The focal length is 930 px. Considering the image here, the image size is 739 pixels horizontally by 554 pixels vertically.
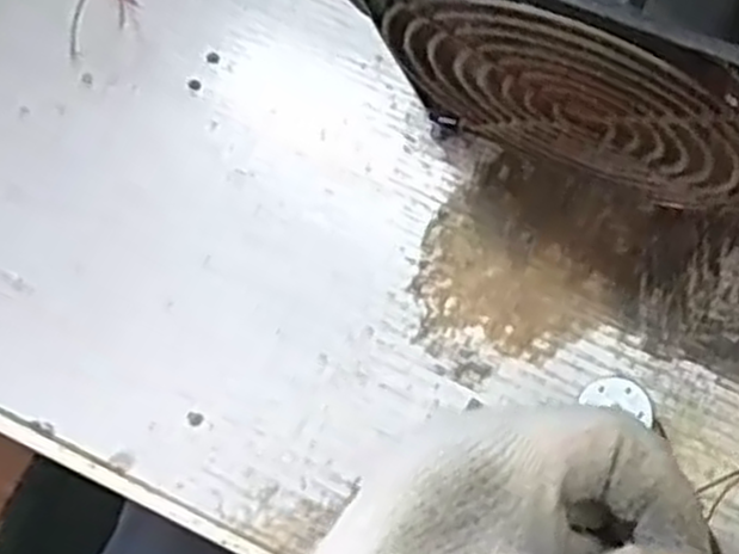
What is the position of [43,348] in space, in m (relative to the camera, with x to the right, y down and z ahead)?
(-0.098, 0.023, 0.342)

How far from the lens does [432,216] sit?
0.32 m

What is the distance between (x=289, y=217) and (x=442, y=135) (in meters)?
0.06

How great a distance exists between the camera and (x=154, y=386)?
1.080 feet

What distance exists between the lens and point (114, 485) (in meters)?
0.33

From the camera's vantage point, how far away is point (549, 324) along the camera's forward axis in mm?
300

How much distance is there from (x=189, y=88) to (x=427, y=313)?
115 millimetres

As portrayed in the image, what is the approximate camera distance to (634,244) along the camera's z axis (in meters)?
0.30

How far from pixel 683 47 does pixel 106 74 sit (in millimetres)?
225

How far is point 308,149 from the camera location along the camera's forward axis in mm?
333

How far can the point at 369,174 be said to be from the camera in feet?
1.07

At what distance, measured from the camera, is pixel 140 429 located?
0.33 metres

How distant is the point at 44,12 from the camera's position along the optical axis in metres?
0.35

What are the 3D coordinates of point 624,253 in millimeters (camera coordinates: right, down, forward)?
(85, -8, 298)

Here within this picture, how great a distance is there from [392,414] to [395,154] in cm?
8.8

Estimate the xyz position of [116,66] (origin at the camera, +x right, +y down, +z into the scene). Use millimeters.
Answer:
(-80, -72, 356)
